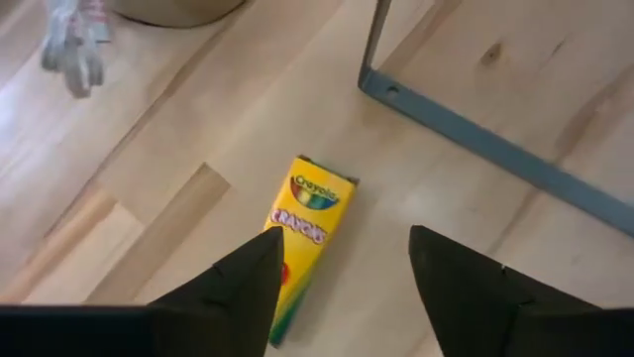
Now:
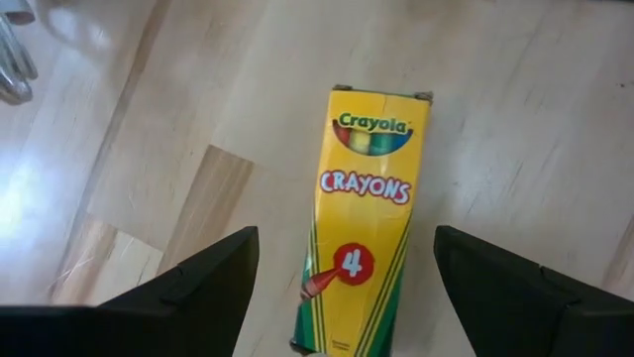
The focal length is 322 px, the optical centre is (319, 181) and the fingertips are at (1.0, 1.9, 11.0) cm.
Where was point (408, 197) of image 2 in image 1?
[323, 241]
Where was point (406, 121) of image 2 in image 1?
[336, 193]
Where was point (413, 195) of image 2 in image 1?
[327, 240]
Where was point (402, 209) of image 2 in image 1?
[317, 247]
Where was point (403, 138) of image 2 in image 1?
[331, 203]
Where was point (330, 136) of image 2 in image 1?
[286, 186]
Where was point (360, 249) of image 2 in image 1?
[285, 267]
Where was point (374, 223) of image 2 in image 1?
[298, 252]
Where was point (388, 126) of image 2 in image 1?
[324, 192]
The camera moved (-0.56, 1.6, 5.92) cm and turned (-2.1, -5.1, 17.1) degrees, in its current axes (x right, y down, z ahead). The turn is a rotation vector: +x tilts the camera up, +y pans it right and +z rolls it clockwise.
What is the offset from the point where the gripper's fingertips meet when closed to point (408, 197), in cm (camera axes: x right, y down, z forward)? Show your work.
Match in image 1: (323, 241)
Lens distortion: small
With the camera's turn undone = (323, 241) rotated by (2.1, 5.1, -17.1) degrees = (367, 221)
Disparity in x = 367 - 408 = -41 px
Pixels from centre = 367 - 319 = 48 px
Depth = (focal length * move right - pixels from centre * move ahead) / disparity = (322 * (-0.56) - 48 * 5.92) / (-41) = (-180.32 - 284.16) / (-41) = -464.48 / (-41) = 11.3 cm
Right of the camera = (x - centre x) * depth / focal length = (408 - 319) * 11.3 / 322 = 3.1 cm
Down from the camera = (y - centre y) * depth / focal length = (197 - 181) * 11.3 / 322 = 0.6 cm
From the fingertips = (right, down, depth) - fingertips = (3.1, 0.6, 11.3) - (1.0, 1.9, 11.0) = (2.1, -1.3, 0.3) cm
Would closing now pinch that exact spot? maybe
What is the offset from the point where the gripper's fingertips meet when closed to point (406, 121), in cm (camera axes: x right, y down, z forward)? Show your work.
Match in image 1: (336, 193)
Lens distortion: small
With the camera's turn undone = (336, 193) rotated by (2.1, 5.1, -17.1) degrees = (366, 172)
Disparity in y = 172 - 121 = 51 px
Pixels from centre = 172 - 181 = -9 px
Depth = (focal length * move down - pixels from centre * move ahead) / disparity = (322 * 1.6 - (-9) * 5.92) / 51 = (515.2 - (-53.28)) / 51 = 568.48 / 51 = 11.1 cm
Right of the camera = (x - centre x) * depth / focal length = (406 - 319) * 11.1 / 322 = 3.0 cm
Down from the camera = (y - centre y) * depth / focal length = (121 - 181) * 11.1 / 322 = -2.1 cm
From the fingertips = (right, down, depth) - fingertips = (3.0, -2.1, 11.1) - (1.0, 1.9, 11.0) = (2.0, -4.0, 0.1) cm
Would closing now pinch that exact spot? no
